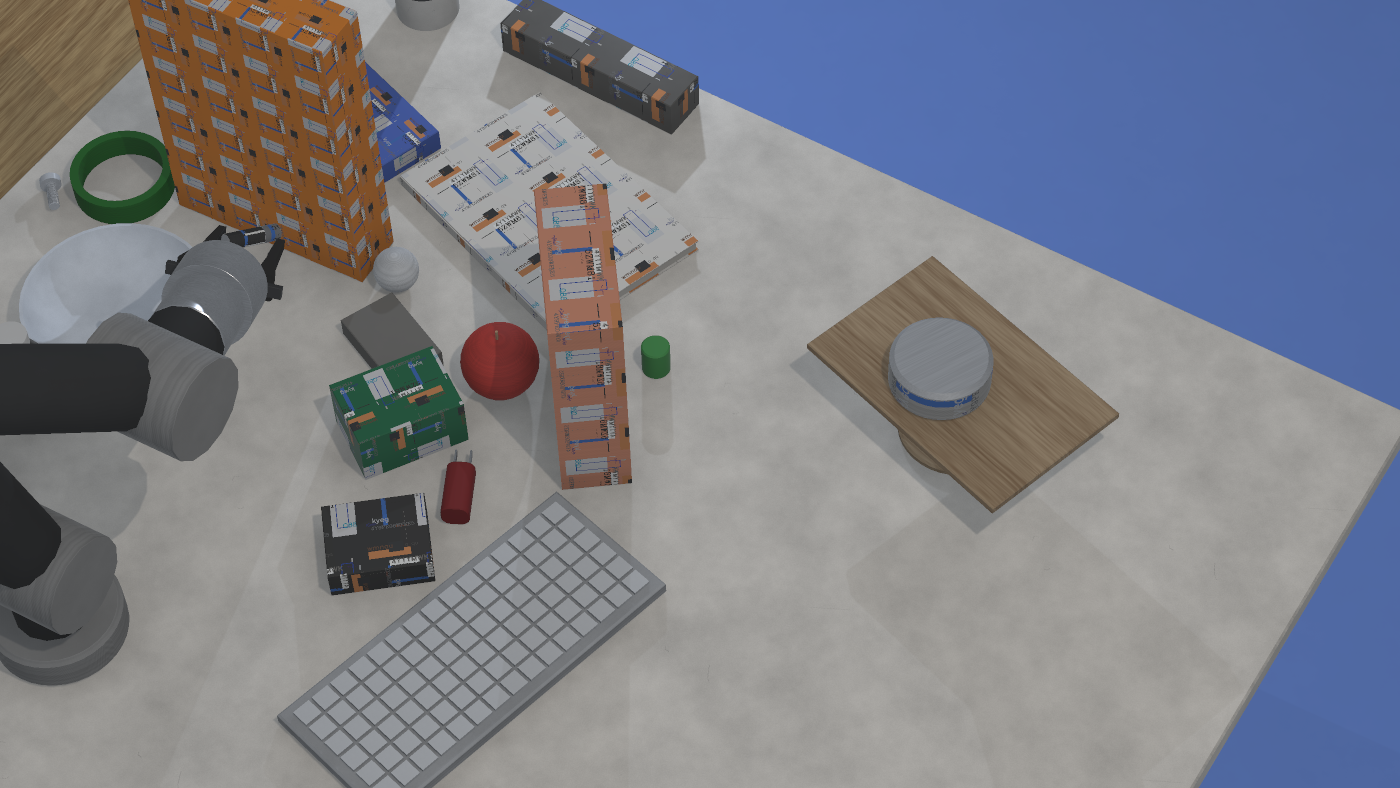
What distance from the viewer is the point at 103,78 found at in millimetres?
3086

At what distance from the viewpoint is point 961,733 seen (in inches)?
87.78

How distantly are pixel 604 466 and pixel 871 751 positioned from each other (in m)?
0.333

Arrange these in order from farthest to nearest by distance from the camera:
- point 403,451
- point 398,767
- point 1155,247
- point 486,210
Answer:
1. point 1155,247
2. point 486,210
3. point 403,451
4. point 398,767

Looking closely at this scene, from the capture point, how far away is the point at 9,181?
3017 mm

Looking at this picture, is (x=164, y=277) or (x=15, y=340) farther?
(x=164, y=277)

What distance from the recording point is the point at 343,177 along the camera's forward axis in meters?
2.393

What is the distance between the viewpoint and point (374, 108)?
2598mm

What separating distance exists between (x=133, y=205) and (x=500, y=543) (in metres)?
0.496

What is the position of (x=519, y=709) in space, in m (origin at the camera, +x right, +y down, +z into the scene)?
(-0.142, 0.249, 2.238)

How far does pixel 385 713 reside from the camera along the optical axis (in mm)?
2228

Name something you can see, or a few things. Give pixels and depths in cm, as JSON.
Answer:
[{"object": "cylinder", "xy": [655, 357], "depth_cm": 241.5}, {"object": "battery", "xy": [254, 235], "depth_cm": 232.4}]

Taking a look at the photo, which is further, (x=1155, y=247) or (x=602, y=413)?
(x=1155, y=247)

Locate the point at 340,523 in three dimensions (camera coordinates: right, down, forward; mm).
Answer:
(-294, 106, 2322)

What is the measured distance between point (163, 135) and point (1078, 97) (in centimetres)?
136.9

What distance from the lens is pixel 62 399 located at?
6.570 ft

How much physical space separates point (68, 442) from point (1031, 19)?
157.6 cm

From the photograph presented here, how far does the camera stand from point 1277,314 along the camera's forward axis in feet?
10.745
